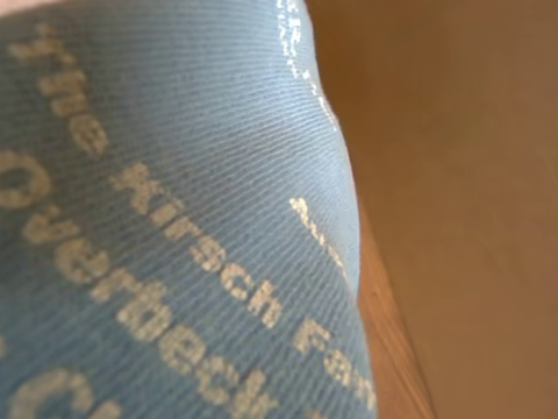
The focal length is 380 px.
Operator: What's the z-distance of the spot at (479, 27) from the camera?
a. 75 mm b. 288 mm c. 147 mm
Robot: b
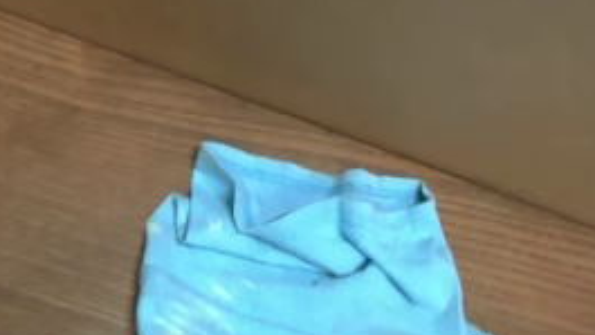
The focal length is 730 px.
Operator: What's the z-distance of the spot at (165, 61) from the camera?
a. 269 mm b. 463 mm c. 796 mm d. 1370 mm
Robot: b
